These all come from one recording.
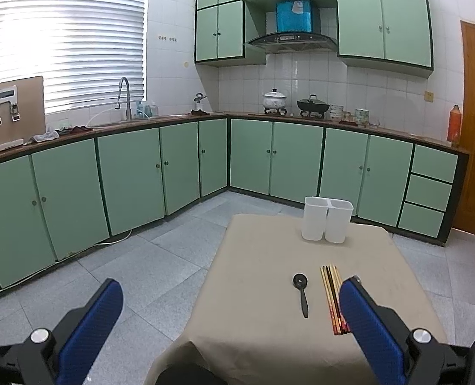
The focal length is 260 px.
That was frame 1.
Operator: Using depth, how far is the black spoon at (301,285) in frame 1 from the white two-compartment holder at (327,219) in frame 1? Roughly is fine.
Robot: Just about 1 foot.
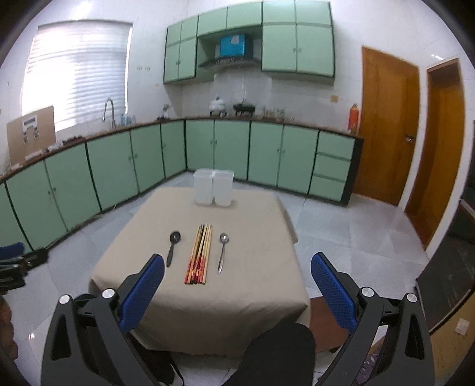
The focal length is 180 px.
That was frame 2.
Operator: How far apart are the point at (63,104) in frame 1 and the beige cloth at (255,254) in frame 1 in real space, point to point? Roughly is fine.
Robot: About 6 feet, straight-line.
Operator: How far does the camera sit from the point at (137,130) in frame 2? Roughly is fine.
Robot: Roughly 5 feet from the viewpoint.
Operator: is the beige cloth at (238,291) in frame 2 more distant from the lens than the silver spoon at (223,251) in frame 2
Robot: No
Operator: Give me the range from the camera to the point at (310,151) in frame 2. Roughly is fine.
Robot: Around 6 feet.
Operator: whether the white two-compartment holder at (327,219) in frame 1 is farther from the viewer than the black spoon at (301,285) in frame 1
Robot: Yes
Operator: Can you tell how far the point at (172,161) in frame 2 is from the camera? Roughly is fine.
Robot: Somewhere near 7 feet.
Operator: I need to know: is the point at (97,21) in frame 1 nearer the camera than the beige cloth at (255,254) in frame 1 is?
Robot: No
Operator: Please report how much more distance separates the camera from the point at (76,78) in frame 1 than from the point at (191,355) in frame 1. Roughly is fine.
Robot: Just about 4 feet.
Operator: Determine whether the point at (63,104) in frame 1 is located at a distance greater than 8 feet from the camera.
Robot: No
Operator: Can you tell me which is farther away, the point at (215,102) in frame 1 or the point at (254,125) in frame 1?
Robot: The more distant is the point at (215,102) in frame 1.
